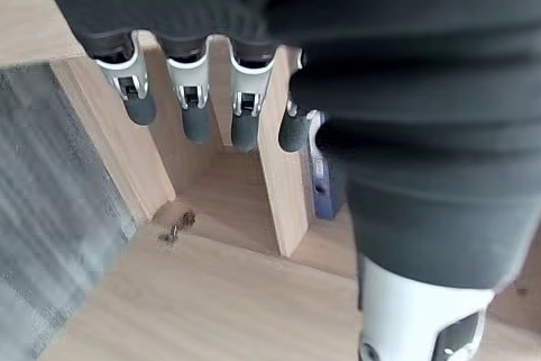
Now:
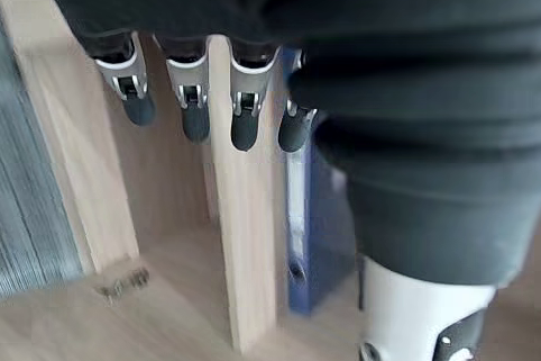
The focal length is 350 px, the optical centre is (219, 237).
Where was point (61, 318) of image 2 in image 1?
[137, 264]
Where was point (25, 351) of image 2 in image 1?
[122, 293]
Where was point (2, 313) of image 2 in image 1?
[89, 270]
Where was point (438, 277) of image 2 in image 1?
on the gripper
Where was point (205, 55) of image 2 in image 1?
on the gripper
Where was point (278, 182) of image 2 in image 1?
hidden
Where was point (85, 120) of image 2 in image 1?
[110, 94]
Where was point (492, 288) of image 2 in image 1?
on the gripper
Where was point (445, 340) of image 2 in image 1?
on the gripper
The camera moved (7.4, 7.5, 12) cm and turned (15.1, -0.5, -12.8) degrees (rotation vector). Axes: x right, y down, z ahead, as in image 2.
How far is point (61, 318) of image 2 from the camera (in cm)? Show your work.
Same point in image 1: (137, 264)
Lens distortion: small
Without the rotation = (137, 264) rotated by (-15.1, 0.5, 12.8) degrees = (121, 340)
Parallax in x = 121 - 61 = 60 px
Pixels from centre = 121 - 219 = -98 px
Depth = (focal length * move right - pixels from centre * move ahead) / parallax = (350 * 7.4 - (-98) * 12) / 60 = (2590 - (-1176)) / 60 = 3766 / 60 = 62.8 cm
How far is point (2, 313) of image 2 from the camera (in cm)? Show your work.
Same point in image 1: (89, 270)
Lens distortion: small
Without the rotation = (89, 270) rotated by (-15.1, 0.5, 12.8) degrees = (71, 335)
Parallax in x = 71 - 2 = 69 px
Pixels from centre = 71 - 219 = -148 px
Depth = (focal length * move right - pixels from centre * move ahead) / parallax = (350 * 7.4 - (-148) * 12) / 69 = (2590 - (-1776)) / 69 = 4366 / 69 = 63.3 cm
